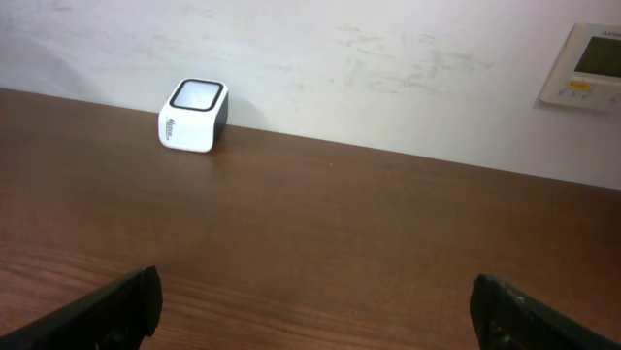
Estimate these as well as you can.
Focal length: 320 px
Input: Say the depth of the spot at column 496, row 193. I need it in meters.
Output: Roughly 0.540 meters
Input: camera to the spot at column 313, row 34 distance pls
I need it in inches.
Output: Roughly 21.7 inches
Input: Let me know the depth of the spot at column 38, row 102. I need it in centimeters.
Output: Roughly 62.6 centimeters
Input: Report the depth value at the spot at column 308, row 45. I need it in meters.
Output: Roughly 0.560 meters
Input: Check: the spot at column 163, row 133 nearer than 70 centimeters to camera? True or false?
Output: True
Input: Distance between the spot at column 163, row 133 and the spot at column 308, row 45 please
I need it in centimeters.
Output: Roughly 29.1 centimeters
